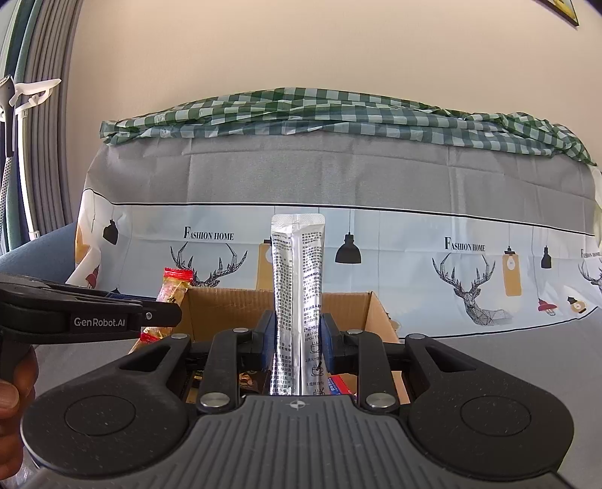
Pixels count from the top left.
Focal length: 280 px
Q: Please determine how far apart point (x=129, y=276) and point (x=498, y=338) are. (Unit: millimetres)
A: 849
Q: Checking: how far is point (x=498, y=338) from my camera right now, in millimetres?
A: 443
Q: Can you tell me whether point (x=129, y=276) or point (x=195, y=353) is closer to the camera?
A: point (x=195, y=353)
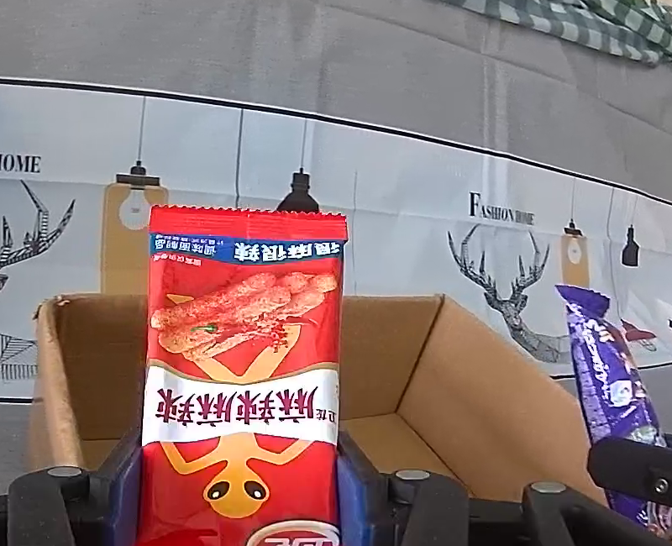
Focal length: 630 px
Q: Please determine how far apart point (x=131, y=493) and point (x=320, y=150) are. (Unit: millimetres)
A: 556
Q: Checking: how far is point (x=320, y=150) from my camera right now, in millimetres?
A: 642
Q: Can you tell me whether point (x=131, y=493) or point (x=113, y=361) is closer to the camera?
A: point (x=131, y=493)
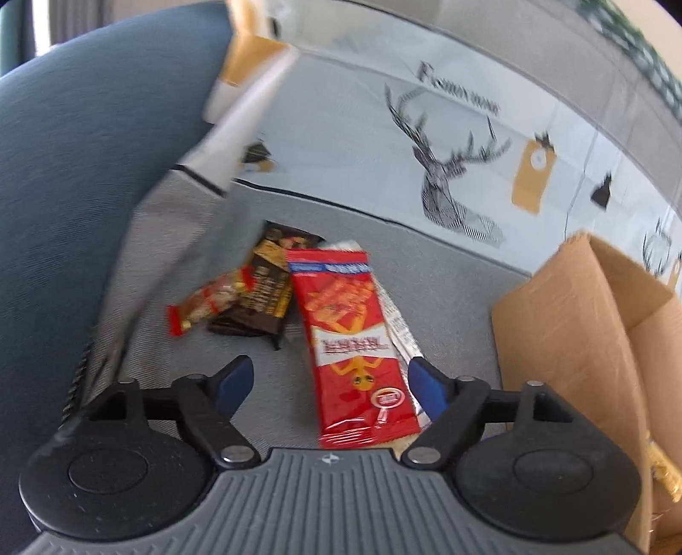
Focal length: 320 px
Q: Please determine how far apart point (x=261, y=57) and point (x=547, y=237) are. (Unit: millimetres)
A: 452
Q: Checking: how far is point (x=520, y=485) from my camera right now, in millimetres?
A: 46
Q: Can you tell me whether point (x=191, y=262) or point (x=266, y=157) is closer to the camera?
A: point (x=191, y=262)
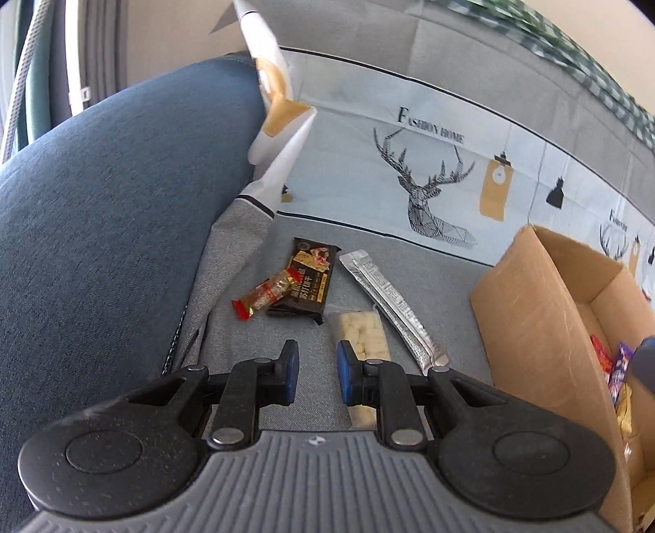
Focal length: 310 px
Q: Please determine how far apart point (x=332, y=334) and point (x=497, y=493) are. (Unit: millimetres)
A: 249
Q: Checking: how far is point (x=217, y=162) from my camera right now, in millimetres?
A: 244
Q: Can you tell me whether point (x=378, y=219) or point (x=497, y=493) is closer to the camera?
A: point (x=497, y=493)
